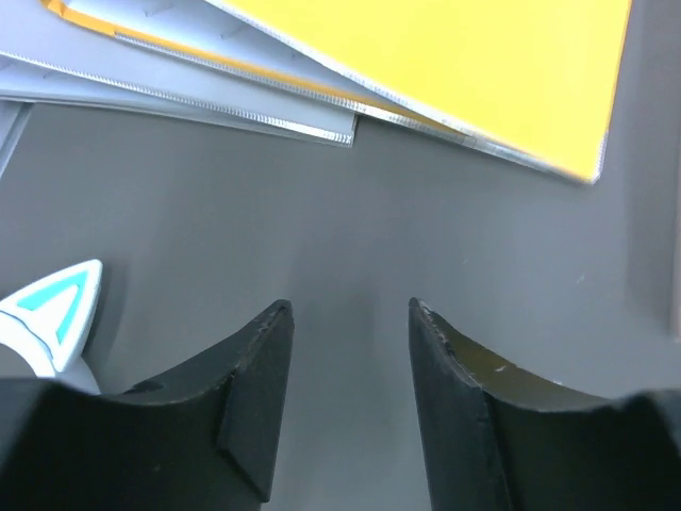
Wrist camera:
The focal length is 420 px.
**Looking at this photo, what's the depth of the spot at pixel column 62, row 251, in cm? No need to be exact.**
23 cm or so.

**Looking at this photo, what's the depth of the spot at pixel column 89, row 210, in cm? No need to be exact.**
23 cm or so.

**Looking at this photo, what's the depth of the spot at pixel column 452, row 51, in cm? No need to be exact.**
19 cm or so.

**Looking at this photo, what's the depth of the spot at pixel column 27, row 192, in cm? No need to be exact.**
24 cm or so.

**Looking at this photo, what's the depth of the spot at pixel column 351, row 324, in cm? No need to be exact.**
20 cm or so.

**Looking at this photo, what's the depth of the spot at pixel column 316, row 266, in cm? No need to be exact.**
21 cm or so.

